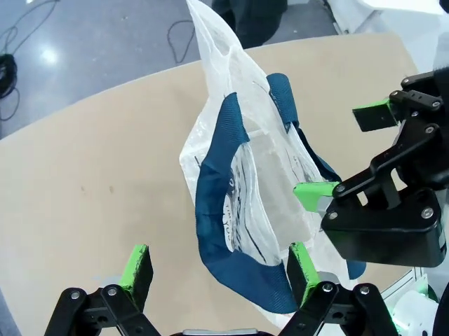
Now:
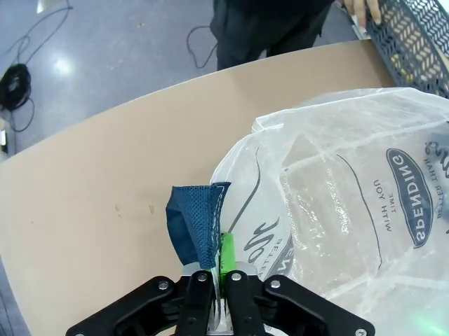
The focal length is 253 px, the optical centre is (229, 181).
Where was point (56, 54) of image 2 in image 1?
[42, 45]
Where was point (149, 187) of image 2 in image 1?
[112, 169]
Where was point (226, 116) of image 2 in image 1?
[182, 106]
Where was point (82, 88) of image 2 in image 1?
[65, 79]
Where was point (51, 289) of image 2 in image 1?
[28, 261]
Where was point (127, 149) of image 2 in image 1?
[95, 135]
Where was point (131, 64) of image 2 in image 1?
[113, 55]
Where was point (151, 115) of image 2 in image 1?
[117, 106]
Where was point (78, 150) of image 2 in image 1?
[54, 136]
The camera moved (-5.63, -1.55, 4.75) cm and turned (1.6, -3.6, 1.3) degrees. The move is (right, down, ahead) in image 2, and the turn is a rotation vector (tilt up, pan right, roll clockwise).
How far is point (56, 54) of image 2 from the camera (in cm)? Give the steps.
Same point in image 1: (42, 45)
Lens distortion: too large to triangulate
Depth: about 117.5 cm
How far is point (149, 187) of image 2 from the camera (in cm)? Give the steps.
Same point in image 1: (112, 169)
Lens distortion: too large to triangulate
Depth: about 38.3 cm
